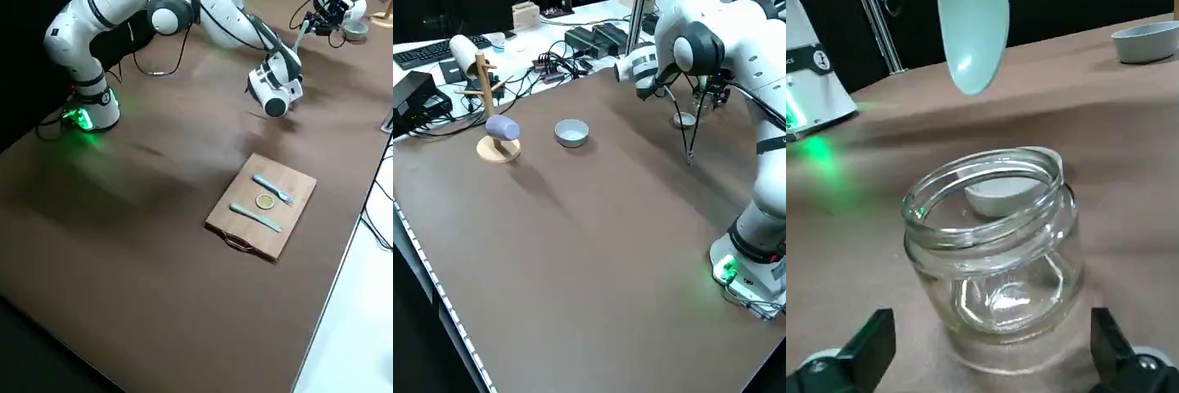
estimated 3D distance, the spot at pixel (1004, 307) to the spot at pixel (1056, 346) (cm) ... 3.0
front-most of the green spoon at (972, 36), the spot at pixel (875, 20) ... green spoon at (972, 36)
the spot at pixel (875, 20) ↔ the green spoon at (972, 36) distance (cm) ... 111.8
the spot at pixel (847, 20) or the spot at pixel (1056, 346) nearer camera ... spot at pixel (1056, 346)
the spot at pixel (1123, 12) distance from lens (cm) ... 104.1
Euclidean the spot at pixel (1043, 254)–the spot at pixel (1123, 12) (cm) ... 116.6
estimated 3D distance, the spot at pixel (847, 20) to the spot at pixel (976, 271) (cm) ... 129.9
